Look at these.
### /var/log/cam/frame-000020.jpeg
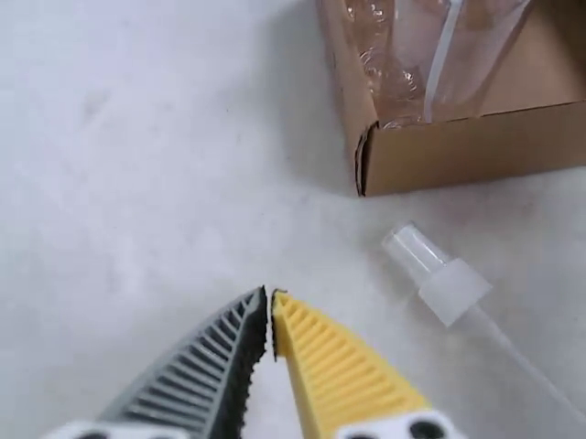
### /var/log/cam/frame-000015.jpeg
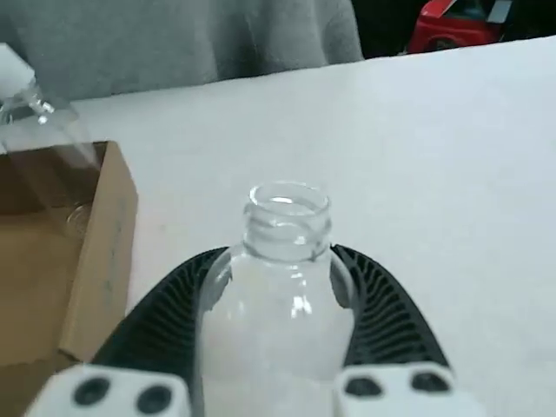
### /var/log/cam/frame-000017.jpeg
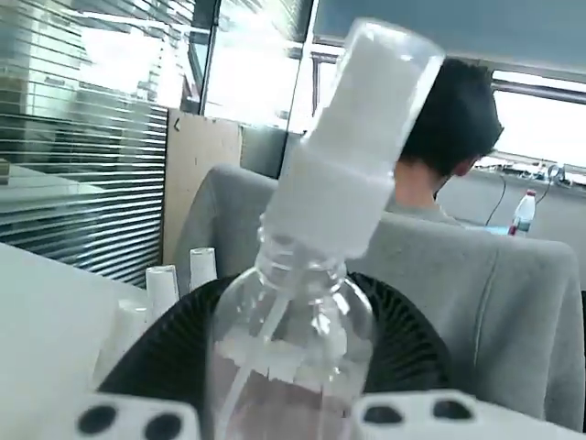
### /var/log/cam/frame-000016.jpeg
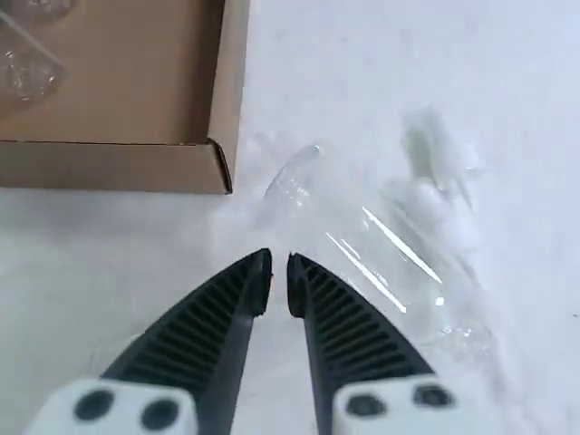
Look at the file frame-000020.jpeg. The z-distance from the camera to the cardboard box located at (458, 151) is 16.5 centimeters.
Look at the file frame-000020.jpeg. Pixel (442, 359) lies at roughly 16.0 centimeters from the camera.
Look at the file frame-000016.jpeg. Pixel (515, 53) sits 26.7 centimeters from the camera.
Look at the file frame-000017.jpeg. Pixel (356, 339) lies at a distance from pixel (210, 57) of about 140.5 centimeters.
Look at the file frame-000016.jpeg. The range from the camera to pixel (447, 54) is 26.3 centimeters.
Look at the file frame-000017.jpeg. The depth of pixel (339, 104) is 7.7 centimeters.
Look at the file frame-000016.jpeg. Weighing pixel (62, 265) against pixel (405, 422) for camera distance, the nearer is pixel (405, 422).
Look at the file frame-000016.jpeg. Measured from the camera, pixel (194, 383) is 8.3 centimeters away.
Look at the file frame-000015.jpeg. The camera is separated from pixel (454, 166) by 31.3 centimeters.
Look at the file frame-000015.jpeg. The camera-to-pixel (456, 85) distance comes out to 41.4 centimeters.
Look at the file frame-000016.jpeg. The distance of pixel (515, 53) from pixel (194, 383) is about 28.3 centimeters.
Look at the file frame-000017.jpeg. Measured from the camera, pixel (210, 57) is 135.2 centimeters away.
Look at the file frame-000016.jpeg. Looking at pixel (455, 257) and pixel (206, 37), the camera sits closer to pixel (455, 257).
